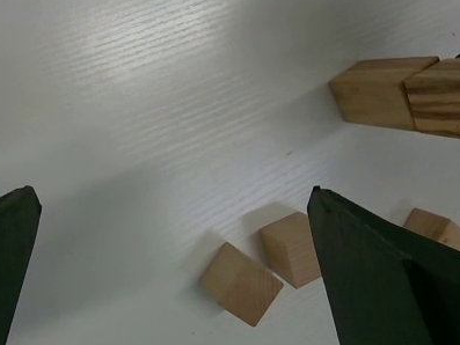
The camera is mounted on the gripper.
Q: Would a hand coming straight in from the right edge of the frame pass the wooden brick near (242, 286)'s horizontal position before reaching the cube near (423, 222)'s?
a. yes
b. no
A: b
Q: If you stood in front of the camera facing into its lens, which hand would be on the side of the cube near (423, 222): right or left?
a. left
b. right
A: a
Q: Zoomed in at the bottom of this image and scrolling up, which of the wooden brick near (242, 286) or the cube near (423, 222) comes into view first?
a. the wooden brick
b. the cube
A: a
